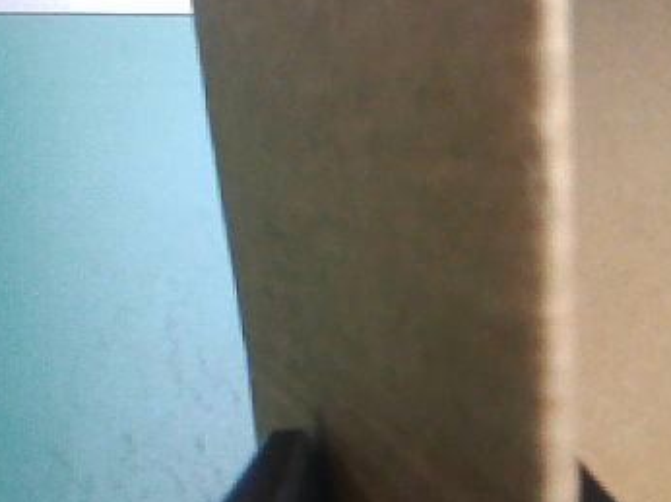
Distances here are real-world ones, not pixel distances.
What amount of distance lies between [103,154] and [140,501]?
18.2 cm

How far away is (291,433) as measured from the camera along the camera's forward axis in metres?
0.115

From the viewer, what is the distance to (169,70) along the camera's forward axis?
531 mm

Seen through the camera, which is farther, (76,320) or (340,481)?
(76,320)

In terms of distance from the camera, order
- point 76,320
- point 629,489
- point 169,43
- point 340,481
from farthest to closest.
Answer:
point 169,43, point 76,320, point 629,489, point 340,481

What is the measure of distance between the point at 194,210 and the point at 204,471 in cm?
13.7

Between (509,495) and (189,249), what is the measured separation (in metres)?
0.392

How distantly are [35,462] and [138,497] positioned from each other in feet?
0.139

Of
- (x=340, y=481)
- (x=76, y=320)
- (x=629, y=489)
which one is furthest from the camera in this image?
(x=76, y=320)

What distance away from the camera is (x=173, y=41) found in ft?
1.793

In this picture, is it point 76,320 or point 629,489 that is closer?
point 629,489

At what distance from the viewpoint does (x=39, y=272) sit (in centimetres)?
44.0

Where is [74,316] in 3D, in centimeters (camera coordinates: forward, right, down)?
(42.8, -11.3, 2.9)

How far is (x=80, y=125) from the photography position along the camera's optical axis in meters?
0.495

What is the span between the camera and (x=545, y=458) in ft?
0.244

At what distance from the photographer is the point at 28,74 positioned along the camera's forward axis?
51.1 cm

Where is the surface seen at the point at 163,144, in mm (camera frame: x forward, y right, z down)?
(497, -87, -54)

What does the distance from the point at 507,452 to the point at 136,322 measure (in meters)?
0.367

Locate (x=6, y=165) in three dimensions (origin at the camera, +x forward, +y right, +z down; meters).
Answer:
(0.472, -0.156, -0.041)

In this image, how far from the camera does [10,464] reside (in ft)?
1.266

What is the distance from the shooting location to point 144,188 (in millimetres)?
477

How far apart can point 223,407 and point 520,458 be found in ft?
1.134
